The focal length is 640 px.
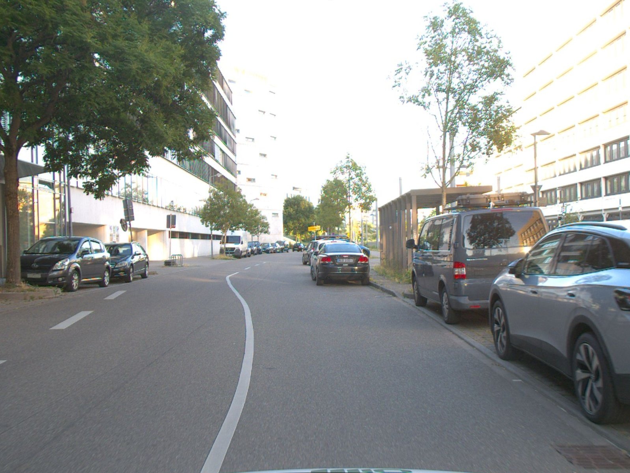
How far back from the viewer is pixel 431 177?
1692 cm

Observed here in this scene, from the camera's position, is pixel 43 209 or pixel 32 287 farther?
pixel 43 209

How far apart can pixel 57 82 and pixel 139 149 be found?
299 cm

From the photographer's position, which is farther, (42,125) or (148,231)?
(148,231)

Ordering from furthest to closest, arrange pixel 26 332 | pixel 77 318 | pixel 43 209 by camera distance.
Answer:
1. pixel 43 209
2. pixel 77 318
3. pixel 26 332

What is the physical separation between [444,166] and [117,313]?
28.8 ft

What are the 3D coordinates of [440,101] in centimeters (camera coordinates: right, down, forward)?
(323, -330, 1626)

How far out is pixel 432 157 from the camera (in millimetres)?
16634

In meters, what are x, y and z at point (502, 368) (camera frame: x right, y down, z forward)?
(2.26, 1.52, 7.63)

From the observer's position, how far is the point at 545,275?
6.61 meters

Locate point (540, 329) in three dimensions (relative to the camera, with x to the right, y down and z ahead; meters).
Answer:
(2.37, 0.93, 6.64)

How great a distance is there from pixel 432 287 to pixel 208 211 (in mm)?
46415

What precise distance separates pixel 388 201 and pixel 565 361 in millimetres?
19838

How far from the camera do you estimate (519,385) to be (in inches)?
263

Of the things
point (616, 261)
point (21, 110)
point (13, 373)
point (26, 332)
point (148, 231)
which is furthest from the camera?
point (148, 231)

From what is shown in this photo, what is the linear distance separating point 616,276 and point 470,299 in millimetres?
5599

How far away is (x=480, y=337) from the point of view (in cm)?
966

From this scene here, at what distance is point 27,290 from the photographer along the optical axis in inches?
657

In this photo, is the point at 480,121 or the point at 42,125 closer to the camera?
the point at 480,121

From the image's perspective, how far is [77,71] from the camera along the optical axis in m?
13.8

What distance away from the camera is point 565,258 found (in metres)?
6.23

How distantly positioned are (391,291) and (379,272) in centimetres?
688

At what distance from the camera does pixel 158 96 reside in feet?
51.6
